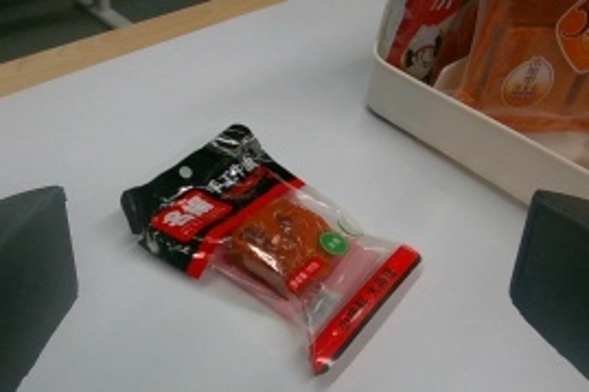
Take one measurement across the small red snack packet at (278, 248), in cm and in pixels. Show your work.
Real size ≈ 15.4 cm
Edges: (169, 168), (372, 317)
Size in pixels = sqrt((372 - 169)^2 + (317 - 168)^2) = 252 px
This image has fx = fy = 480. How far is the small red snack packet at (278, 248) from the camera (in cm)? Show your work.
Depth = focal length * real size / size in pixels = 480 * 15.4 / 252 = 29.3 cm
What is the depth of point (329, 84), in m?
0.427
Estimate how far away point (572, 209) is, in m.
0.068
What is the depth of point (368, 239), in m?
0.292
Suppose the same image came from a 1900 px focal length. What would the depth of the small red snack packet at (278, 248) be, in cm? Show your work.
Depth = focal length * real size / size in pixels = 1900 * 15.4 / 252 = 116.1 cm
